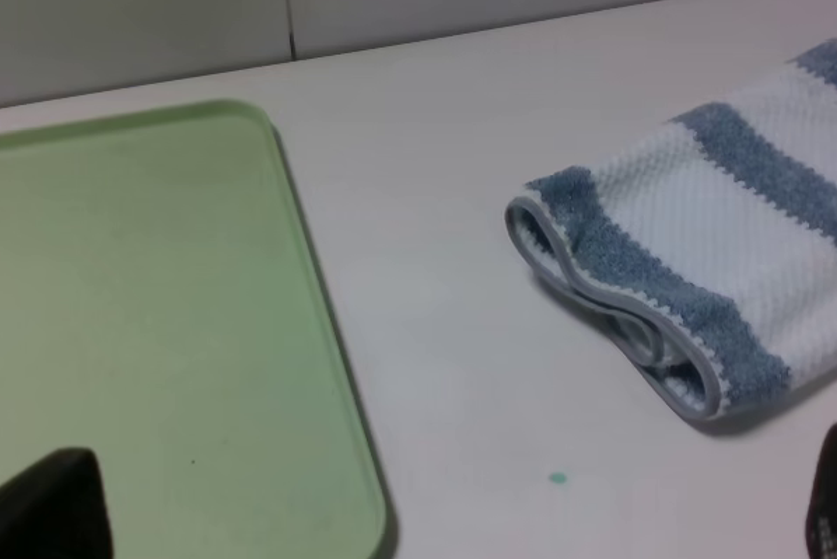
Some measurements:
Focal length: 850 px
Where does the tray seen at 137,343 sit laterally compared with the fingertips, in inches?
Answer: Left by 6.4 in
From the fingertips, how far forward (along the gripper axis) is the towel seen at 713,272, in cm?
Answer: 34.5 cm
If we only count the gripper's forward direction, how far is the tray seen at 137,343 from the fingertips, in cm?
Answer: 32.6 cm
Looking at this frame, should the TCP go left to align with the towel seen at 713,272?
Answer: Nope
